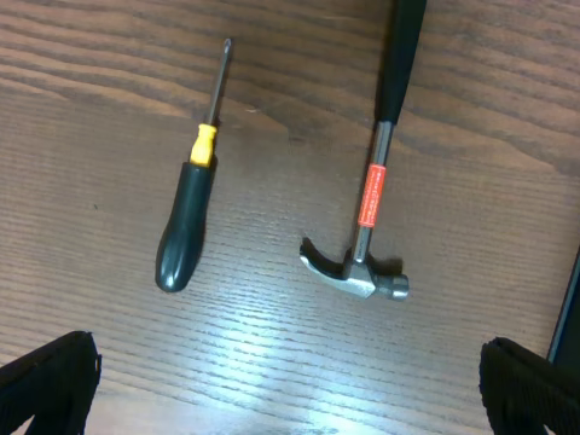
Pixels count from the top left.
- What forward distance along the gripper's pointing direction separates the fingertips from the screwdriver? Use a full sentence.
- Projected onto the approach axis, the distance from the fingertips to the screwdriver comes to 12.2 centimetres.
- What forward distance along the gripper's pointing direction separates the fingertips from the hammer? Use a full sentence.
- Projected onto the approach axis, the distance from the fingertips to the hammer comes to 11.9 centimetres.
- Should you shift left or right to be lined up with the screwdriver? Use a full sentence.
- Relative to my fingers, the screwdriver is on my left.
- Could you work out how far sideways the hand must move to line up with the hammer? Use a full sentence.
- The off-center distance of the hammer from the gripper centerline is 3.7 centimetres right.
